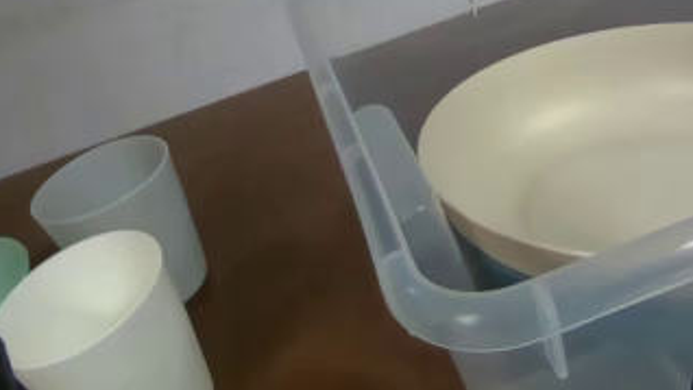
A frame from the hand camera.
Query: Estimate the camera's range to the spot at pixel column 458, row 94. (Unit: cm)
Result: 35.9 centimetres
Query: How far back from the lens is the spot at pixel column 578, row 199, in cm?
Result: 33.7 centimetres
Query: The spot at pixel column 27, row 110 — depth, in cm?
Result: 60.2 centimetres
Query: Let me know the depth of the spot at pixel column 489, row 42. (Unit: cm)
Result: 40.2 centimetres
Query: Tell me if the spot at pixel column 561, row 297 is nearer to the camera than 7 centimetres. Answer yes or no.
Result: no
Query: In this picture, how far from the camera is the spot at pixel column 572, row 388, in cm?
Result: 18.1 centimetres
